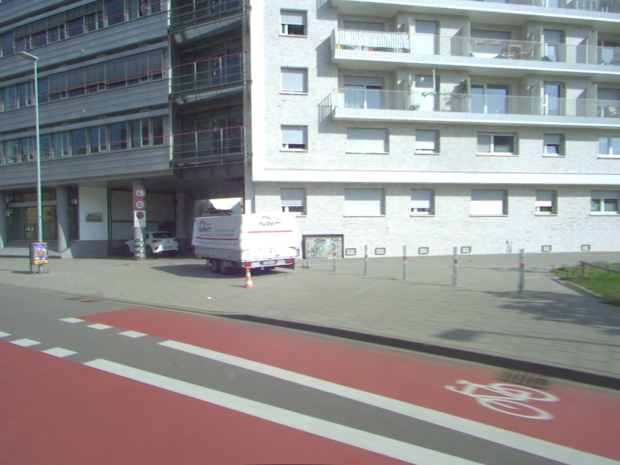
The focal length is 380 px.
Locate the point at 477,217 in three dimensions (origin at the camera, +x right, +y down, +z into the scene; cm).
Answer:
(915, -80, 2157)

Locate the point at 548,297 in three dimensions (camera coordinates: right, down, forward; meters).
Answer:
(4.91, 1.29, 8.18)

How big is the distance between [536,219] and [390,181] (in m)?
9.06

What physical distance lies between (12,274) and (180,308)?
11.0 metres

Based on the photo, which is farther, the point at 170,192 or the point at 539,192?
the point at 170,192

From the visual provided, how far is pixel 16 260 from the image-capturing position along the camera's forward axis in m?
20.0

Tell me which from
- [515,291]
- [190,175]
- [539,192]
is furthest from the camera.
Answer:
[539,192]

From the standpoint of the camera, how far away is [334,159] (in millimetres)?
19516

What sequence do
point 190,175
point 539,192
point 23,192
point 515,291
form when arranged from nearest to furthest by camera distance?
point 515,291, point 190,175, point 539,192, point 23,192

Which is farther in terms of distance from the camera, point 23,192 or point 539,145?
point 23,192

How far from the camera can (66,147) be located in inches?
882

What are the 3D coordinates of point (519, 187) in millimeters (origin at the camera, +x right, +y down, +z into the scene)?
(11710, -2392, 22123)

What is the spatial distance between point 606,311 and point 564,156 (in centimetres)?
1838

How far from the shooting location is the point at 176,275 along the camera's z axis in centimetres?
1344

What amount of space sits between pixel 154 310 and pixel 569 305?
26.7 feet

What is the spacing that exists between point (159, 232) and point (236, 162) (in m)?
6.52

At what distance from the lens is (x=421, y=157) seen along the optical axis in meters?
20.4

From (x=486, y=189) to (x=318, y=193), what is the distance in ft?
31.0

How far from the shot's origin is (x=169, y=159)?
19.0 metres

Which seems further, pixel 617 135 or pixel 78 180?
pixel 617 135

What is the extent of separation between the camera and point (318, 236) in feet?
66.0

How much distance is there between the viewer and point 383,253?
67.4 ft

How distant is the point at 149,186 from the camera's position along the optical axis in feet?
79.8
